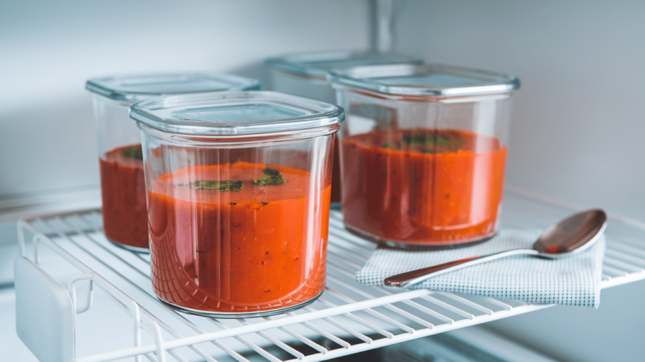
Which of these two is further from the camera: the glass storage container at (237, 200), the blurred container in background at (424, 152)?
The blurred container in background is further.
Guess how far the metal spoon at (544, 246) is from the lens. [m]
0.632 metres, roughly.
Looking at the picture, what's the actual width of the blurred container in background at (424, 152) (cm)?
Just about 12.5 centimetres.
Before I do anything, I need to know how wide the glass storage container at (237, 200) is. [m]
About 0.130 metres.
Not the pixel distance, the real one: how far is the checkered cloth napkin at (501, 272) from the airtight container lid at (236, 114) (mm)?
Approximately 197 millimetres.
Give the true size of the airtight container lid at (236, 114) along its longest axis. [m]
About 0.127 metres, I think.
